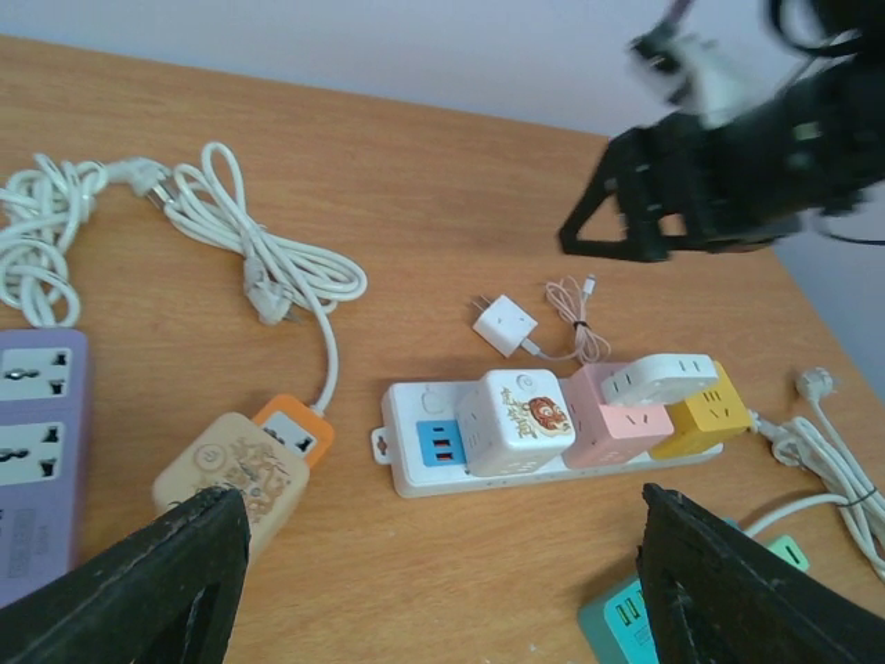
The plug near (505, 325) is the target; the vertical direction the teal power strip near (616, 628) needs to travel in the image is up.
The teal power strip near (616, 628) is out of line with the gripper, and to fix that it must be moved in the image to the left.
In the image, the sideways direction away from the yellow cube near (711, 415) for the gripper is left.
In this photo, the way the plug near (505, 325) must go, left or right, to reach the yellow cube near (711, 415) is right.
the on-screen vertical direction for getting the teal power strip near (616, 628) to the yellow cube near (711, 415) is up
